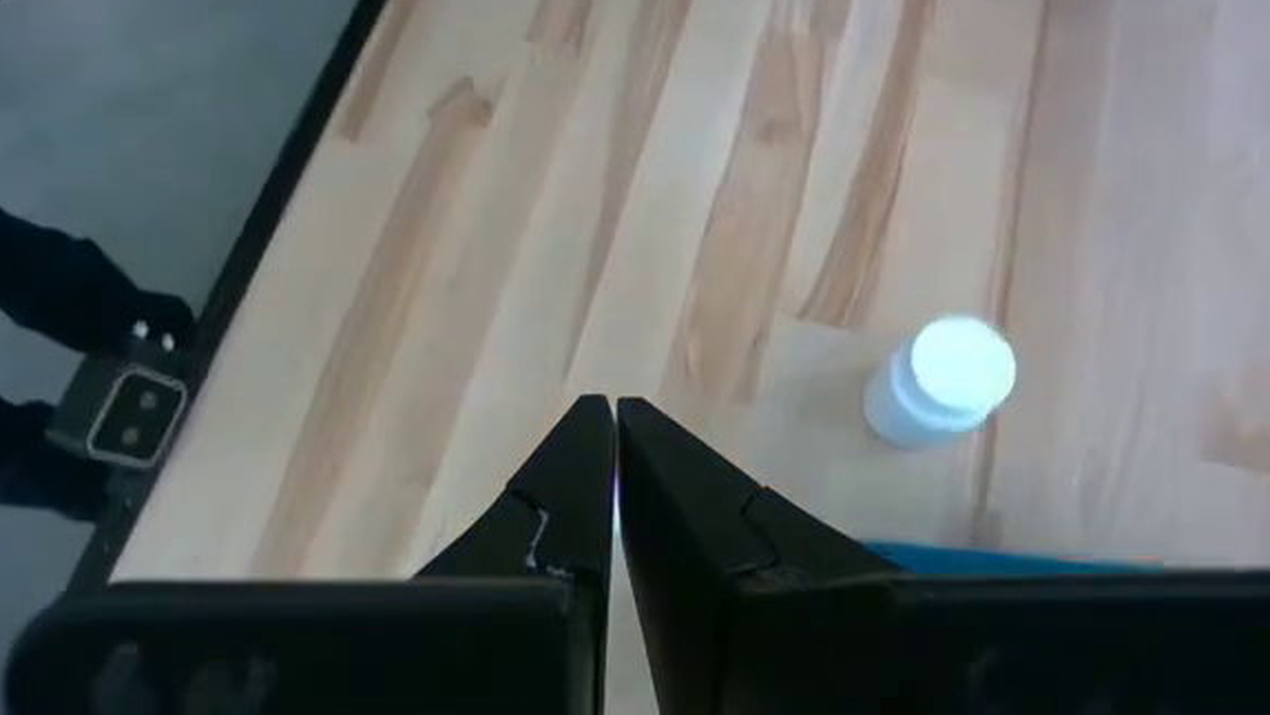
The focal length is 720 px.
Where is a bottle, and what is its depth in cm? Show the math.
Location: (939, 386)
Opposite edges: (901, 346), (979, 424)
Apparent span = √((979 − 901)² + (424 − 346)²) = 110 px
Real span ≈ 4.0 cm
Depth = focal length × real span ÷ apparent span = 720 × 4.0 ÷ 110 = 26.2 cm
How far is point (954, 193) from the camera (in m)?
0.358
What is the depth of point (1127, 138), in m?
0.354
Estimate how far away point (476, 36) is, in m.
0.437
